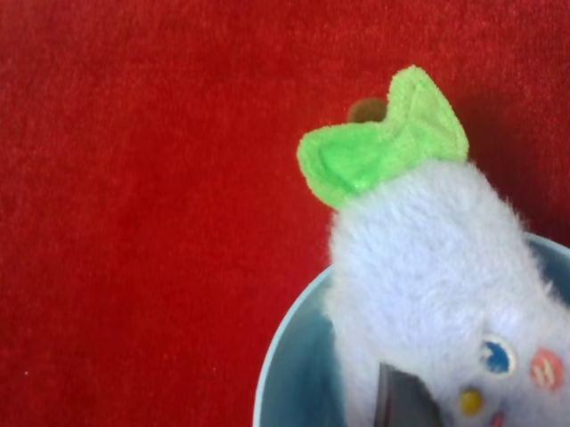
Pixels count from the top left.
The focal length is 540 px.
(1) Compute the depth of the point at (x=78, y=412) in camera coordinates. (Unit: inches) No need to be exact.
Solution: About 9 in
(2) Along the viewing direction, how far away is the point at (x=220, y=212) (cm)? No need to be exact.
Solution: About 24 cm
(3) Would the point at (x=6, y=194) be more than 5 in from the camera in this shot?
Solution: Yes
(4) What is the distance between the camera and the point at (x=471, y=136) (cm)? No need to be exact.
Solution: About 23 cm
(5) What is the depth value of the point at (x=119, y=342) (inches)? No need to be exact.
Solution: About 9 in
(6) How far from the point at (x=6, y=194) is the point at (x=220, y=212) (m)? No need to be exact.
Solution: About 0.12 m
